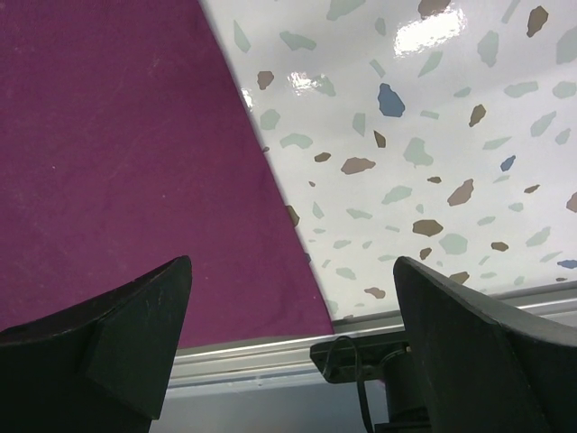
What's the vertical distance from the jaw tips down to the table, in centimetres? ~10 centimeters
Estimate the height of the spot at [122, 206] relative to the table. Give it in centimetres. ~0 centimeters
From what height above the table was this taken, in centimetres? ~20 centimeters
